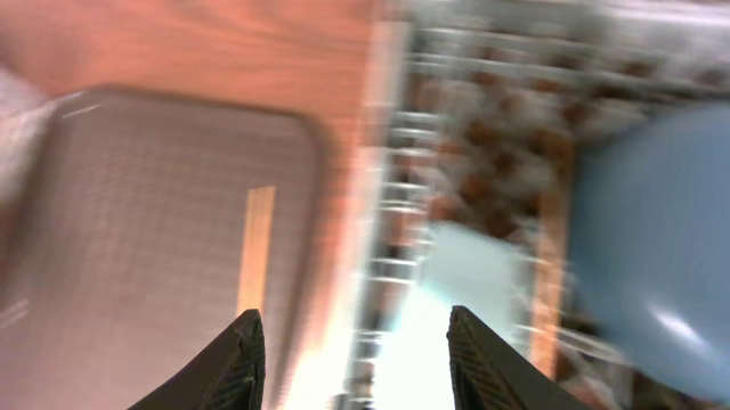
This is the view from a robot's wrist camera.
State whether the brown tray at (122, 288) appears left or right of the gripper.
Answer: Left
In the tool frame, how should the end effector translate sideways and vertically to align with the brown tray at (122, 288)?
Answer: Left: 0.226 meters; down: 0.146 meters
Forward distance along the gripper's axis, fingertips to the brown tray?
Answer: ~0.207 meters
